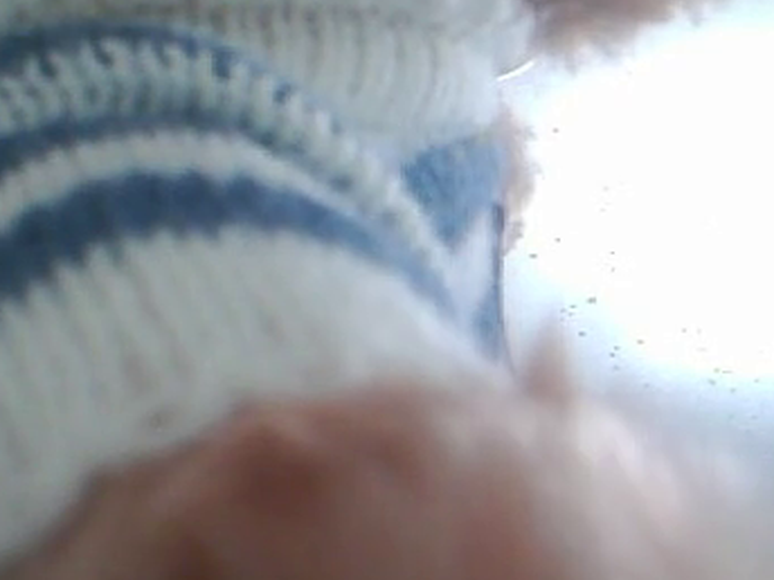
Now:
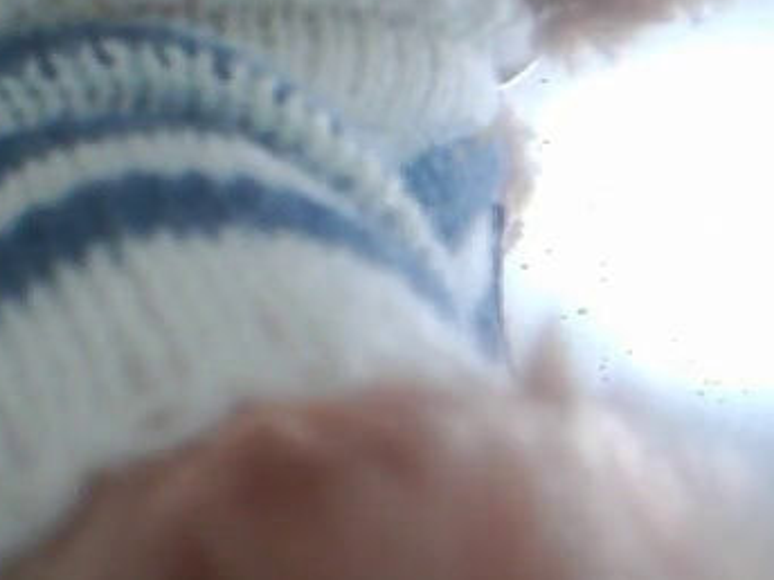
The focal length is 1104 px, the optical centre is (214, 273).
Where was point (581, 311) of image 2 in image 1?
[590, 300]
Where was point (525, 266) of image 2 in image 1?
[533, 255]
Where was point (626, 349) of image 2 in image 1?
[635, 338]
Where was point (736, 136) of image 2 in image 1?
[745, 123]
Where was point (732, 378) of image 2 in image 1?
[742, 367]
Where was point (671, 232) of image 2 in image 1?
[680, 221]
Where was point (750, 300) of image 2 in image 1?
[760, 288]
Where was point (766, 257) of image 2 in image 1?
out of view
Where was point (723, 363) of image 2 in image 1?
[733, 351]
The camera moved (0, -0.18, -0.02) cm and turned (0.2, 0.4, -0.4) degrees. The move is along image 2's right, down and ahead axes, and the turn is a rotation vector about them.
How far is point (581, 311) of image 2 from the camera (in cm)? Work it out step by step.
Match in image 1: (590, 300)
Lens distortion: small
Corrected for the turn = (590, 300) rotated by (-0.2, -0.4, 0.4) degrees = (581, 306)
Parallax in y = 306 - 311 = -5 px, too small to triangulate
Depth by eye ≈ 46.7 cm
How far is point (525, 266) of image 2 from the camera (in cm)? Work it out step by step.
Match in image 1: (533, 255)
Lens distortion: small
Corrected for the turn = (533, 255) rotated by (-0.2, -0.4, 0.4) degrees = (525, 261)
Parallax in y = 261 - 266 = -5 px, too small to triangulate
Depth by eye ≈ 43.1 cm
